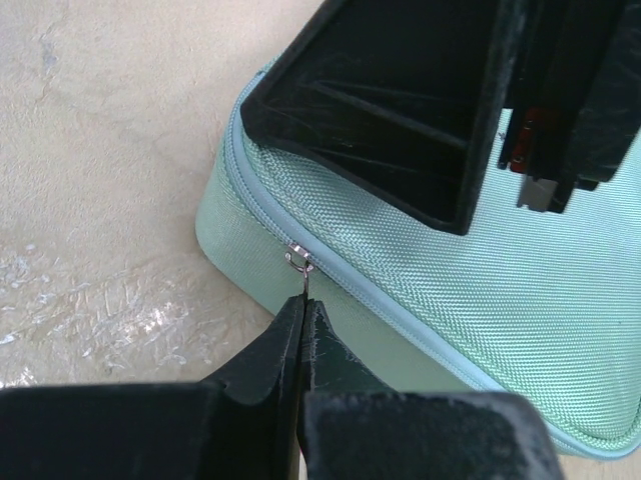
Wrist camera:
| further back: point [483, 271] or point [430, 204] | Point [483, 271] |
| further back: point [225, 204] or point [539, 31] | Point [225, 204] |
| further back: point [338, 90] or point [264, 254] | Point [264, 254] |
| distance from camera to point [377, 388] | 7.8 cm |
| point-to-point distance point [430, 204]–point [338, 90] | 3.9 cm |
